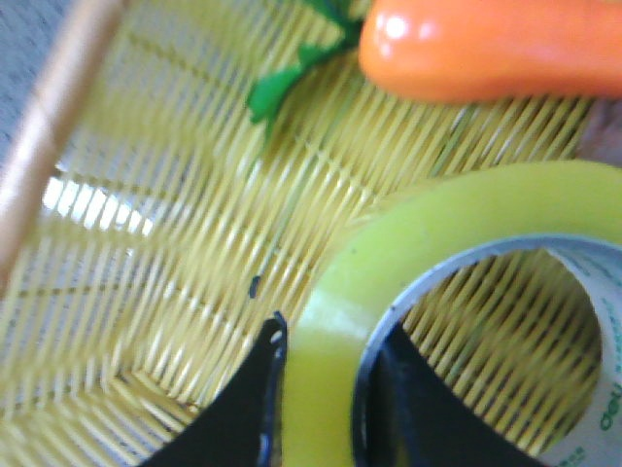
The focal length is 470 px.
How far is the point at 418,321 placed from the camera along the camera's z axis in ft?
0.641

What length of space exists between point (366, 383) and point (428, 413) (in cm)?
1.7

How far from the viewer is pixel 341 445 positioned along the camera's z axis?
9.0 cm

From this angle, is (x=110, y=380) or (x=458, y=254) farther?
(x=110, y=380)

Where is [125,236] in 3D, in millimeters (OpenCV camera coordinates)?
(-68, 5, 173)

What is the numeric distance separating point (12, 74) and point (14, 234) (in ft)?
0.328

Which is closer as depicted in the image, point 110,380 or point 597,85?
point 597,85

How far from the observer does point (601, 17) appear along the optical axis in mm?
143

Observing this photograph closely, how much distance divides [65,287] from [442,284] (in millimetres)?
141

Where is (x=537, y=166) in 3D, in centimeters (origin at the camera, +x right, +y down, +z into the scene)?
(4.2, -1.1, 8.9)

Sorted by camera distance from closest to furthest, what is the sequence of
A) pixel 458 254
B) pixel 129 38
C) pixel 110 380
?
1. pixel 458 254
2. pixel 129 38
3. pixel 110 380

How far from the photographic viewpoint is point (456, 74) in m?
0.155

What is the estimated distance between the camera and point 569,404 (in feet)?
0.633

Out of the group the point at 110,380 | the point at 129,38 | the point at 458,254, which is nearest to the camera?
the point at 458,254

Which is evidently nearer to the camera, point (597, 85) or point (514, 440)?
point (597, 85)

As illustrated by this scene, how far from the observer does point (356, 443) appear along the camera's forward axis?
90 mm

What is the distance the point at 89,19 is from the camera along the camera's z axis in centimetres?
13.3

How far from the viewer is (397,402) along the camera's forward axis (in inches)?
3.13

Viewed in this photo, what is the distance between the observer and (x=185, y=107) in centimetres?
16.8

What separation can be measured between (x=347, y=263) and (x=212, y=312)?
123 mm

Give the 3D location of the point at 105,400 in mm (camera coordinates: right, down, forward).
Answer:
(-80, 68, 185)

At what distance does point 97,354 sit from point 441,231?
0.498 feet
